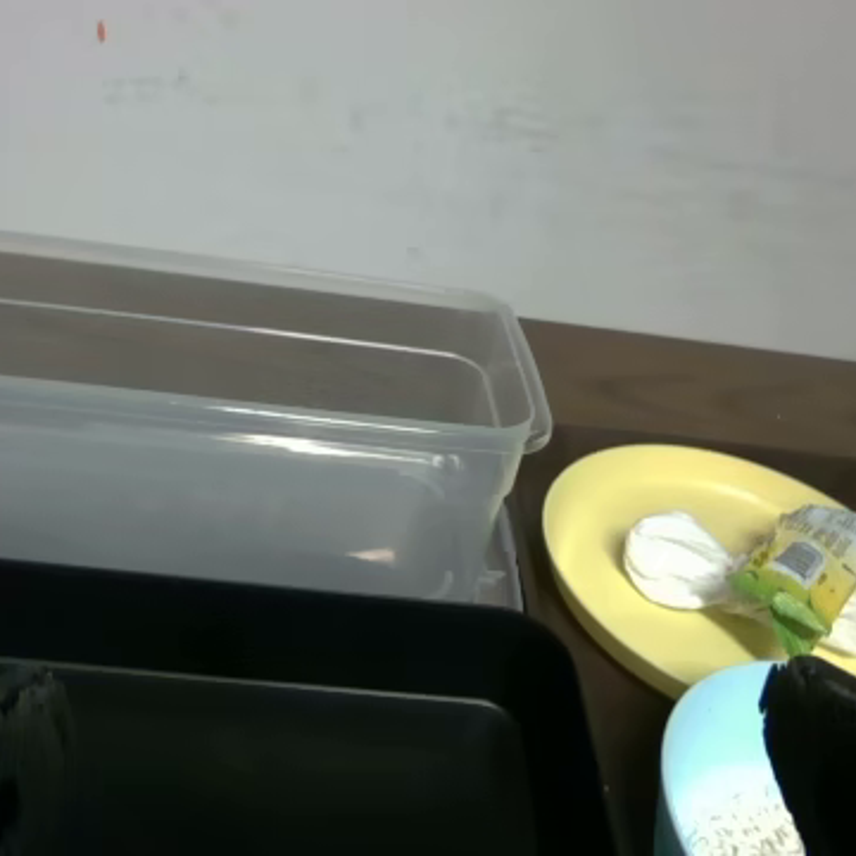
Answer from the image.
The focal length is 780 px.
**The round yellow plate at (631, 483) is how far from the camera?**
417 mm

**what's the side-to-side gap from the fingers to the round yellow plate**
right by 118 mm

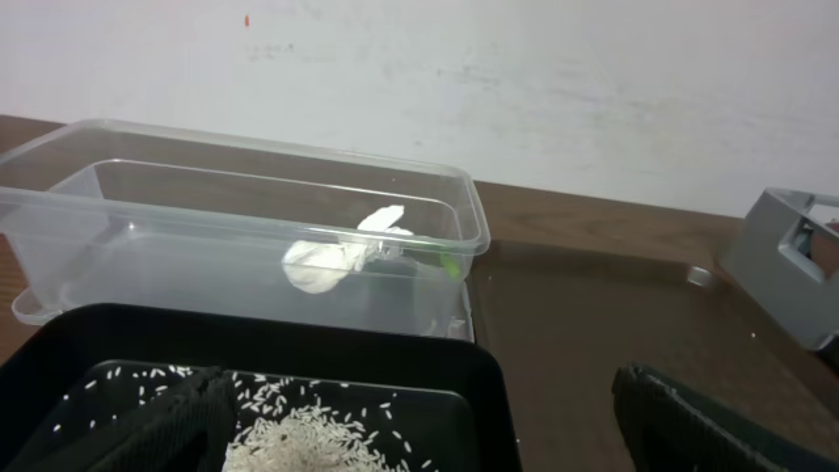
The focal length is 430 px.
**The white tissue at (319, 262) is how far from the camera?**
273 mm

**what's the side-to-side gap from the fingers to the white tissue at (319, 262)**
left by 66 mm

